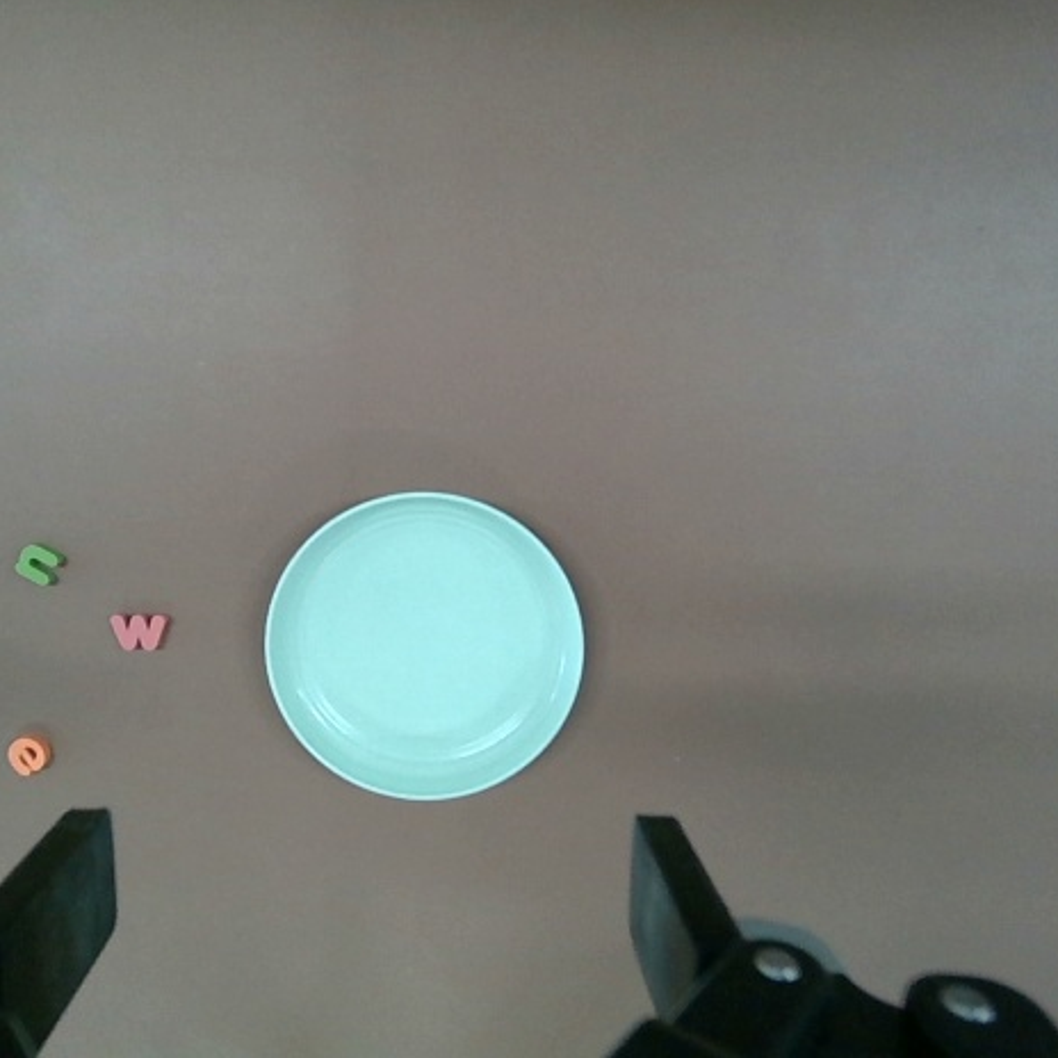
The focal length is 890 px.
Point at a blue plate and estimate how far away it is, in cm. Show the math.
Location: (425, 641)
Edge pixels: (265, 646), (582, 646)
Size in the image = 582 − 265 = 317 px
Actual size ≈ 19.7 cm
Depth = focal length × actual size ÷ size in the image = 890 × 19.7 ÷ 317 = 55.3 cm
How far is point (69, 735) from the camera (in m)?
0.59
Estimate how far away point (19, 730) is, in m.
0.60
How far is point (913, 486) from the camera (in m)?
0.54
